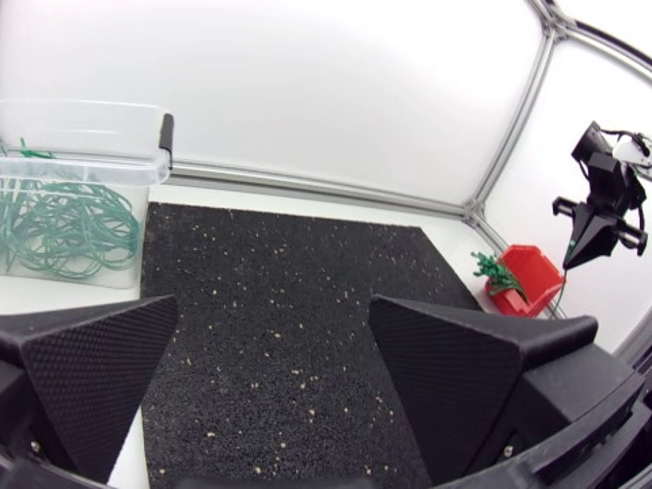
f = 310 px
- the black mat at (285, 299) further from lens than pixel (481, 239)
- No
